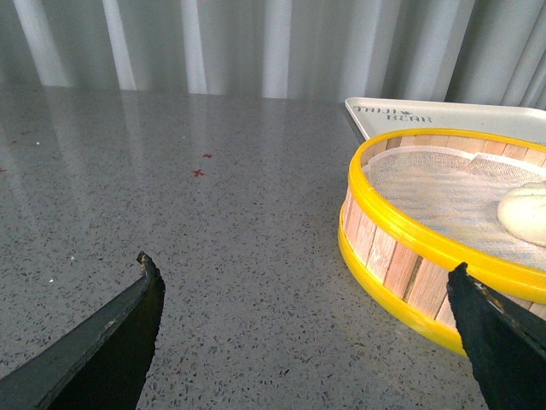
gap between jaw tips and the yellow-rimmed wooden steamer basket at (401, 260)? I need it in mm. Close to 126 millimetres.
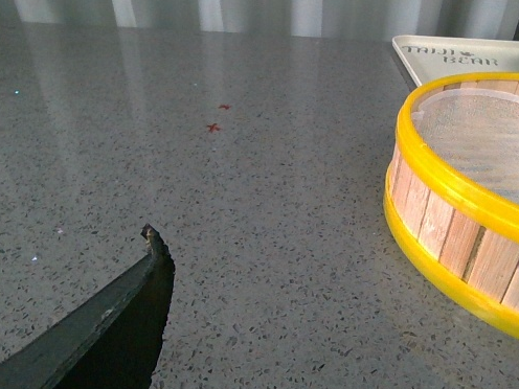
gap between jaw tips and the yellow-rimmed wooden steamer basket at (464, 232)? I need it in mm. Close to 127 millimetres.
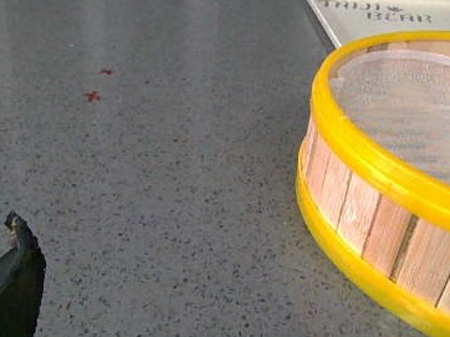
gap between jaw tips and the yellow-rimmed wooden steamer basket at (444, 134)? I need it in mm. Close to 247 millimetres.
